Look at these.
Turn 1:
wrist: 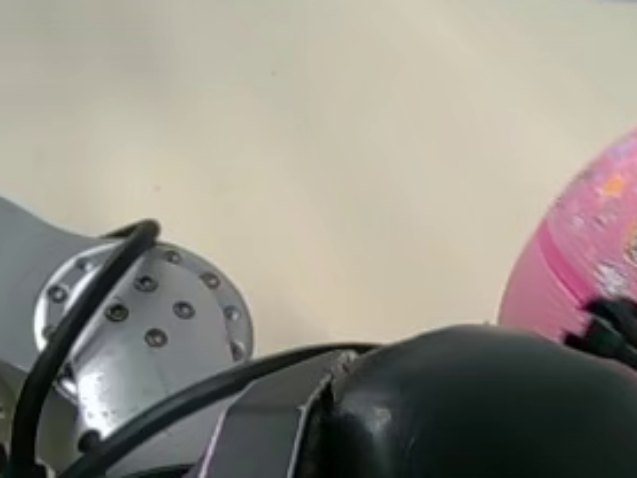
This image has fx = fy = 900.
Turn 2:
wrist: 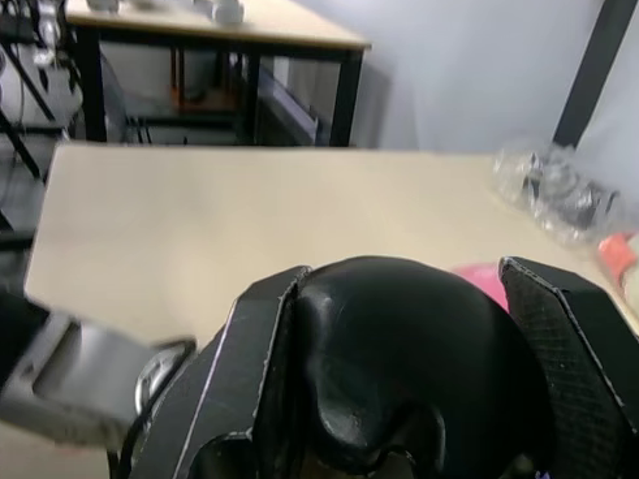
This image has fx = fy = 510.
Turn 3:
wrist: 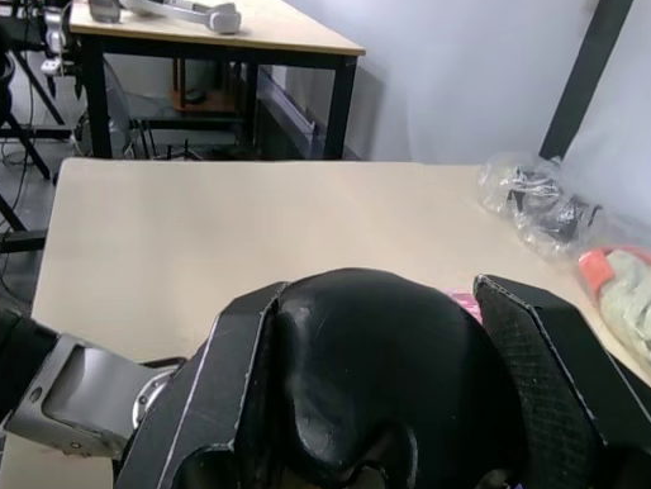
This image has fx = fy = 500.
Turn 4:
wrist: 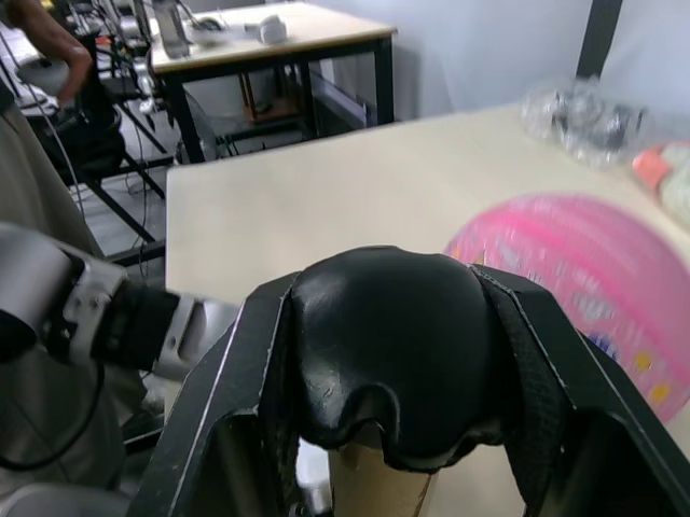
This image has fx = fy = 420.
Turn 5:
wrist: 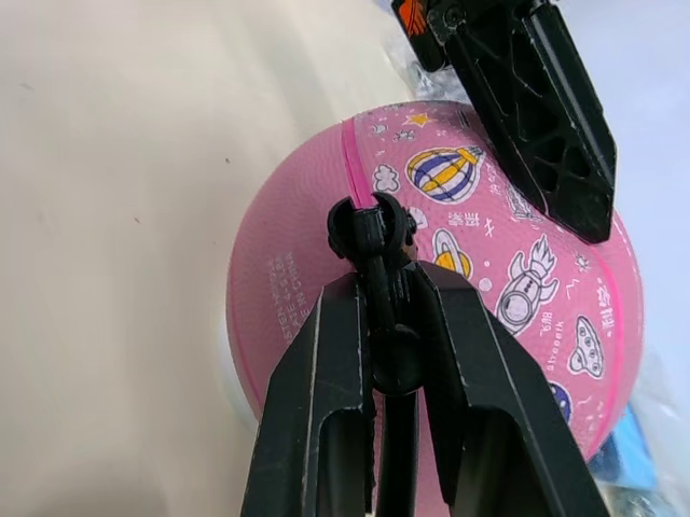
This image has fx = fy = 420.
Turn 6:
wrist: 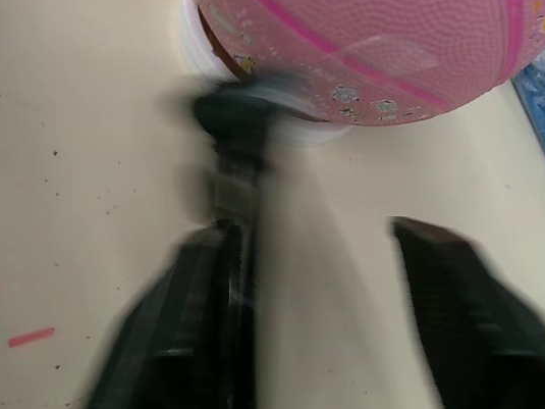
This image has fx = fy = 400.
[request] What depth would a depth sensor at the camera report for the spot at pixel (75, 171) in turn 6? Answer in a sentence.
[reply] The spot at pixel (75, 171) in turn 6 sits 0.127 metres from the camera.
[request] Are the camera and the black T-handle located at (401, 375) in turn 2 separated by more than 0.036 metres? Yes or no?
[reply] yes
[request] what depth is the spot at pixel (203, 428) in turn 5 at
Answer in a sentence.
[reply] The estimated depth of the spot at pixel (203, 428) in turn 5 from the camera is 0.176 metres.
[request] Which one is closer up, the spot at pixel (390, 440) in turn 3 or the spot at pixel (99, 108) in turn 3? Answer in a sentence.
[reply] Between the spot at pixel (390, 440) in turn 3 and the spot at pixel (99, 108) in turn 3, the one closer to the camera is the spot at pixel (390, 440) in turn 3.
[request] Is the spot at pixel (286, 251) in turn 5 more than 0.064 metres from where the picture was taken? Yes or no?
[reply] yes
